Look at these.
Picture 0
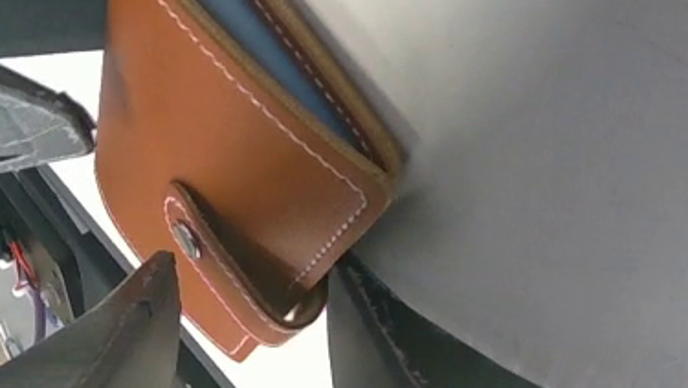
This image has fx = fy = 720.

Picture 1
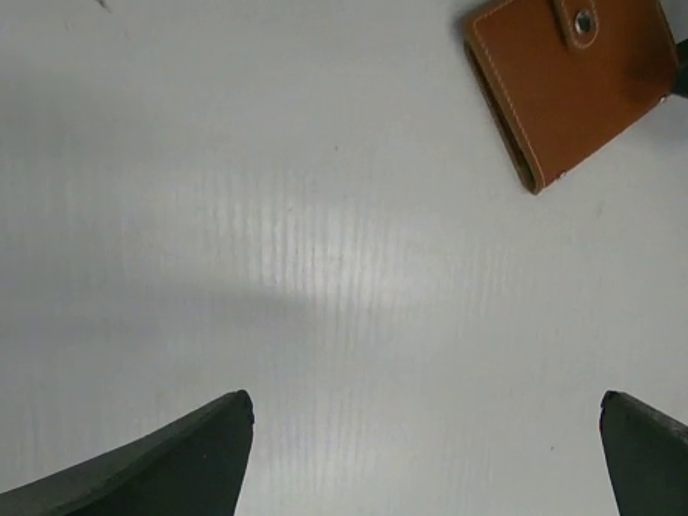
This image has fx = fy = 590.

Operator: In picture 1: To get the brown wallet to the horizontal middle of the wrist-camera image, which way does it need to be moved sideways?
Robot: left
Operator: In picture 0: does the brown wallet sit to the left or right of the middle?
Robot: left
